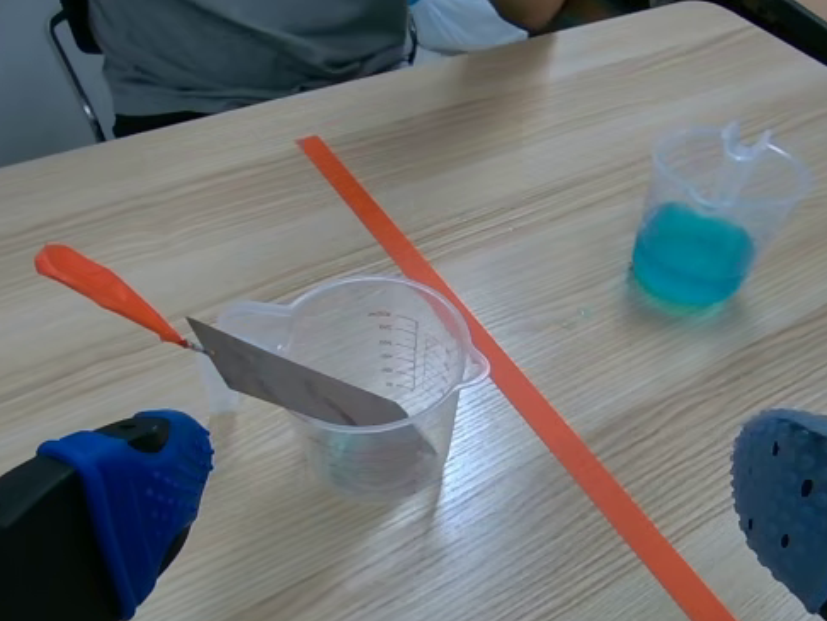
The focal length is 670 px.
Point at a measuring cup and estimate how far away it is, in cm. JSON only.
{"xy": [691, 249], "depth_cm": 41.8}
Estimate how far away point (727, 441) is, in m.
0.393
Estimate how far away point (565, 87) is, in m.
0.616
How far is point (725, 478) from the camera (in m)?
0.378
